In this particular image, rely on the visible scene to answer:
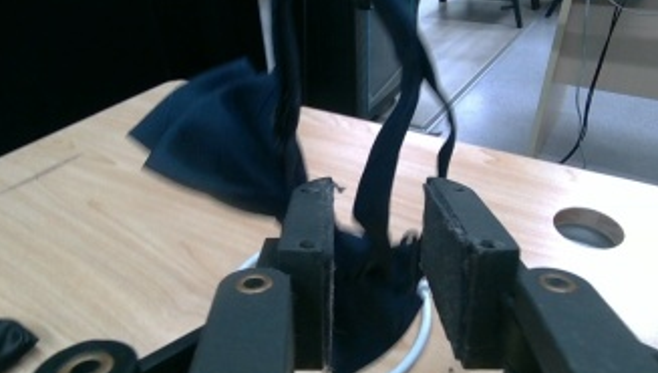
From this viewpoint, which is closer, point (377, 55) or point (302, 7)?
point (302, 7)

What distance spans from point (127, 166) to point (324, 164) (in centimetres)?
19.8

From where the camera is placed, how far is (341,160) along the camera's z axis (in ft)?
1.40

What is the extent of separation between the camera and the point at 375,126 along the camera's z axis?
1.574 ft

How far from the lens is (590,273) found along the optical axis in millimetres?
289

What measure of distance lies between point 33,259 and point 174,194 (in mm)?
115

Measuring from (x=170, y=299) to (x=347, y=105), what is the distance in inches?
51.49

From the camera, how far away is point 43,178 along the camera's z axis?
0.43m

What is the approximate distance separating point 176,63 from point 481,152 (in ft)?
3.91

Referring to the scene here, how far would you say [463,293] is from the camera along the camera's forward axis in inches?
2.98

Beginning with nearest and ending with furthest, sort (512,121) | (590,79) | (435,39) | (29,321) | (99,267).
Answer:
(29,321) → (99,267) → (590,79) → (512,121) → (435,39)

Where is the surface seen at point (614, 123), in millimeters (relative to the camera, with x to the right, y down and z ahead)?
(1160, -254, 1726)

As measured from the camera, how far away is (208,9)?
1.38m

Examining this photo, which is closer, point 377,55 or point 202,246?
point 202,246

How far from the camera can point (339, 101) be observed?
1.52 m

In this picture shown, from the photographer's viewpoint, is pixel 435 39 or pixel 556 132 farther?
pixel 435 39

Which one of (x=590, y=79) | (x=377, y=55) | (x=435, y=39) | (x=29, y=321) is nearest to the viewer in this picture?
(x=29, y=321)

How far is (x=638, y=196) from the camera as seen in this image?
35.3cm

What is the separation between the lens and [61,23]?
3.510ft

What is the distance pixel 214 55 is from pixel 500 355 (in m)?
1.51

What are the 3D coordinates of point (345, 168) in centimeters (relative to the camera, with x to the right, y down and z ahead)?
(1.6, -1.7, 41.5)

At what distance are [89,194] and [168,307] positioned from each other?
17.7 centimetres

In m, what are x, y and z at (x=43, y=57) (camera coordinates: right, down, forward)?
(-0.672, -0.304, 1.054)
